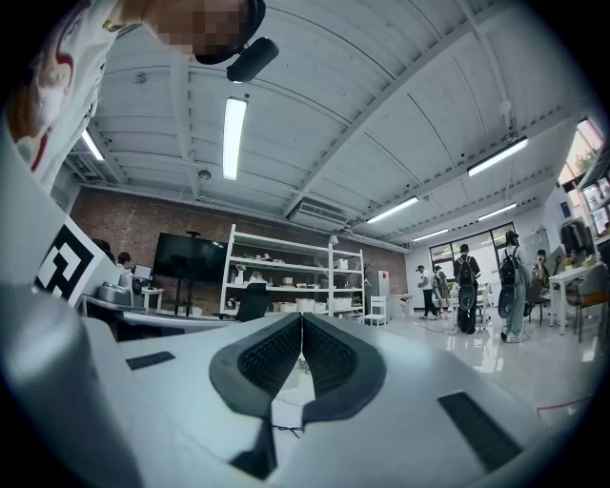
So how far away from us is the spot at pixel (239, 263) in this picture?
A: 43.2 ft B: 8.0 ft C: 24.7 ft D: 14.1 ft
B: 8.0 ft
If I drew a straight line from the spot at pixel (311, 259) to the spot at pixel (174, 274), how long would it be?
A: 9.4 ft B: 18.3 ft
A: 9.4 ft
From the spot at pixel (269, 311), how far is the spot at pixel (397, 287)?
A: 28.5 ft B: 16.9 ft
B: 16.9 ft
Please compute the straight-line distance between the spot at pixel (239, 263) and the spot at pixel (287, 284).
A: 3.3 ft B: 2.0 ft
A: 3.3 ft
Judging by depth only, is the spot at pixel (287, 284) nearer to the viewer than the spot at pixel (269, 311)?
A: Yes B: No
B: No
